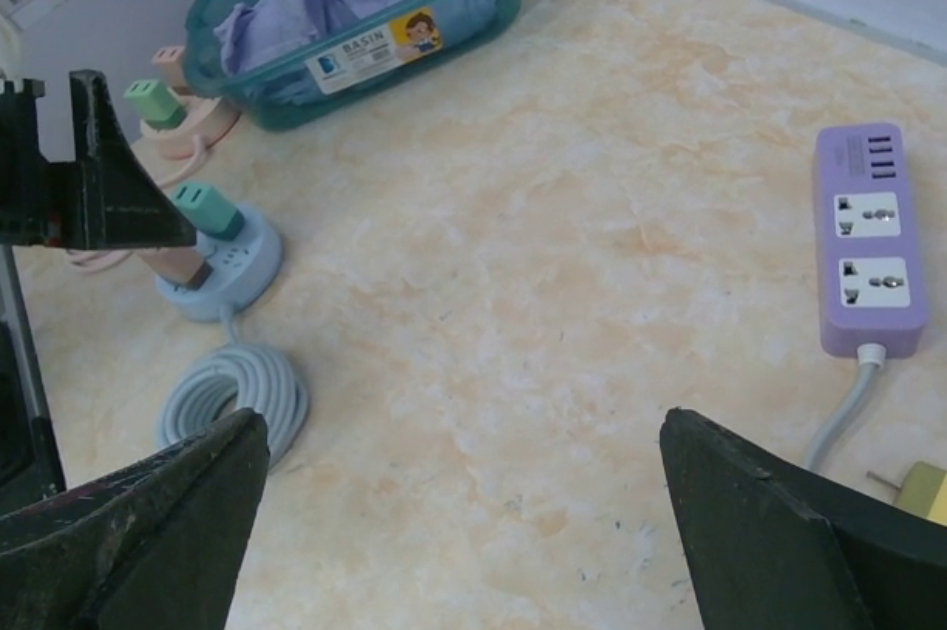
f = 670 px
Once the picture is rotated 180 degrees, which would have the larger top-origin y pixel value, the yellow plug or the purple socket strip?
(1) the yellow plug (2) the purple socket strip
Answer:
(2)
If you read the image row by row starting at the top edge, which of the yellow plug or the purple socket strip comes up first?
(1) the purple socket strip (2) the yellow plug
Answer:
(1)
